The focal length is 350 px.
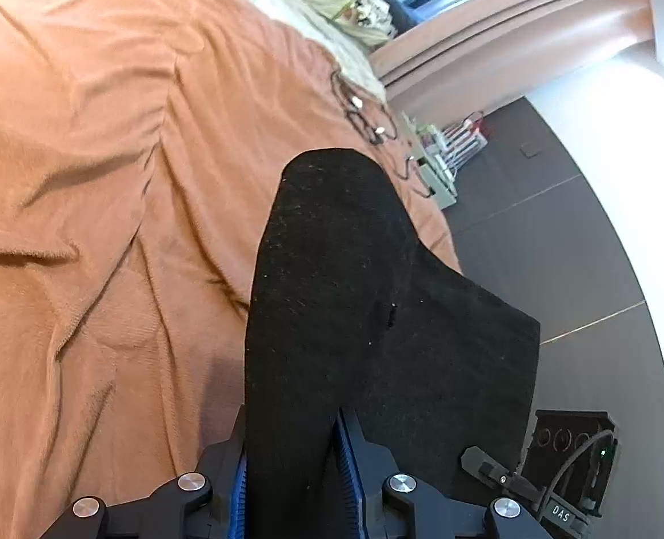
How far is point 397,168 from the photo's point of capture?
28.16 inches

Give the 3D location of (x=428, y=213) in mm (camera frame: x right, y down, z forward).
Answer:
(202, -120, 720)

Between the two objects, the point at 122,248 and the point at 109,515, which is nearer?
the point at 109,515

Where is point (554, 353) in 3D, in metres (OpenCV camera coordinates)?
(0.992, 0.323, 1.307)

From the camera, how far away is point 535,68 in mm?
1502

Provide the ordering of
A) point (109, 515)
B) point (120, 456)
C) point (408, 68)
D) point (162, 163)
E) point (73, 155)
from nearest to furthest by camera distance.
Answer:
1. point (109, 515)
2. point (120, 456)
3. point (73, 155)
4. point (162, 163)
5. point (408, 68)

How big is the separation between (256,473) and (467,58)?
1.87 metres

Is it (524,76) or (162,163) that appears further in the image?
(524,76)

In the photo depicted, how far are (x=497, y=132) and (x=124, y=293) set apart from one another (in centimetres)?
212.9

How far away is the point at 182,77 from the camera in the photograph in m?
0.30

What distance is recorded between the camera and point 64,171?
165mm

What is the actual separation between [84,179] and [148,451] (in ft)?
0.56

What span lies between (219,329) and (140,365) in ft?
0.20

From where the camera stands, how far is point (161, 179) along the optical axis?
23.7 centimetres

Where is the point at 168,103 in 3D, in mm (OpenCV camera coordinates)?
(-143, -159, 276)

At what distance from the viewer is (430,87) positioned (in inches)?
61.37

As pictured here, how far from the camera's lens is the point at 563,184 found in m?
1.50

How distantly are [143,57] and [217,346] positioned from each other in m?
0.29

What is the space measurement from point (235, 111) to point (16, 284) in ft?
0.94

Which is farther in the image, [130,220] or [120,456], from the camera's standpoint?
[130,220]

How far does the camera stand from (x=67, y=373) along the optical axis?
0.424 feet

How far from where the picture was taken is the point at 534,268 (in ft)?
4.89

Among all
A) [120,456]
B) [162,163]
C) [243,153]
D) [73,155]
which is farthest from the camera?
[243,153]
